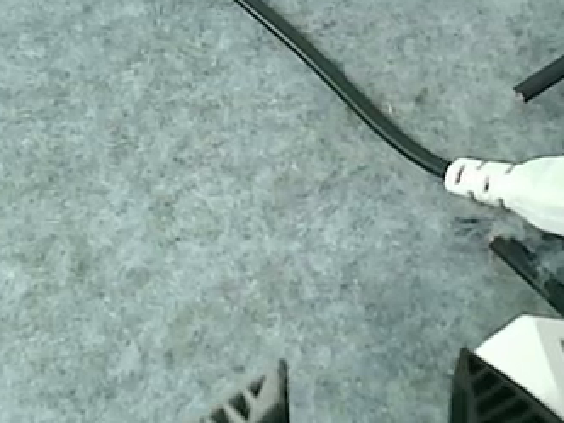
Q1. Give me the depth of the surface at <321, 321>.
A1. 17.8 centimetres

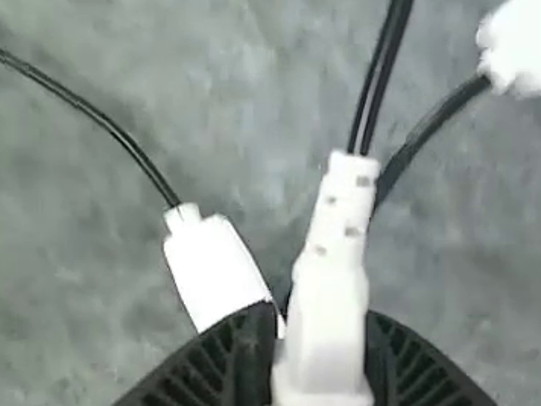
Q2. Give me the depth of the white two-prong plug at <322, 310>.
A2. 11.4 centimetres

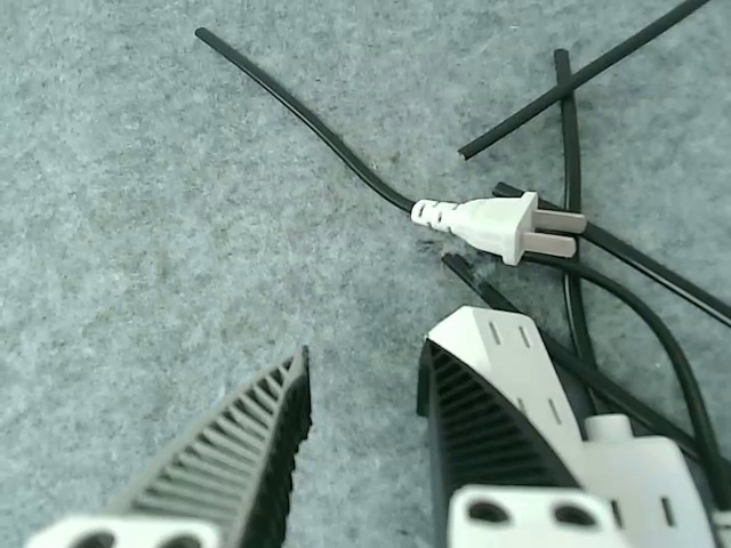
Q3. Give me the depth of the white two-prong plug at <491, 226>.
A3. 16.0 centimetres

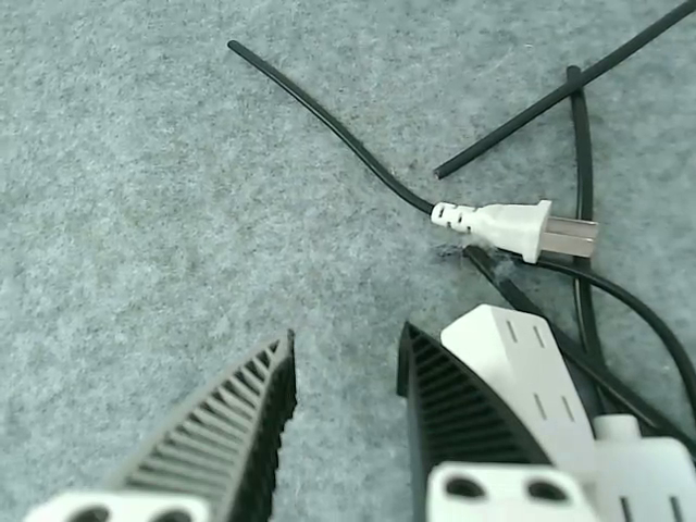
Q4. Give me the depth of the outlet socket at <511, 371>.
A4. 13.1 centimetres

